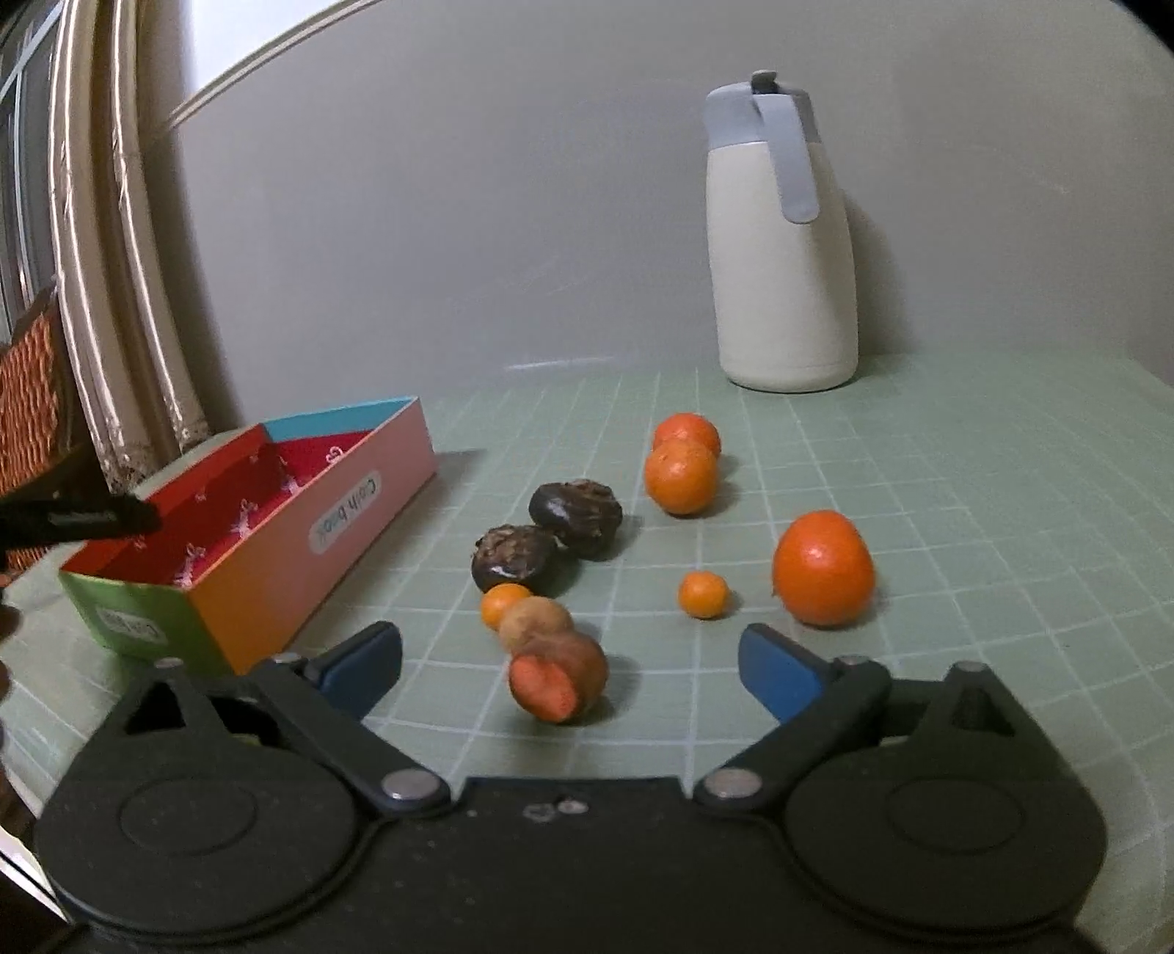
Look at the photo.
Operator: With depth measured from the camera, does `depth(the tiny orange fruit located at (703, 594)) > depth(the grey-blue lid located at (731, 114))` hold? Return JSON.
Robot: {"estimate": "no"}
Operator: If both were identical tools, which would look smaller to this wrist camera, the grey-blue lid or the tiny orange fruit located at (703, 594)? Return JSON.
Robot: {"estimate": "the grey-blue lid"}
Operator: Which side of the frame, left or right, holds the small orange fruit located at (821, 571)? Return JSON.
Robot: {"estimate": "right"}
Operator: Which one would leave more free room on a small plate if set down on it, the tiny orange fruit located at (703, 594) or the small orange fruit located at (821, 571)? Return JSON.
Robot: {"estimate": "the tiny orange fruit"}
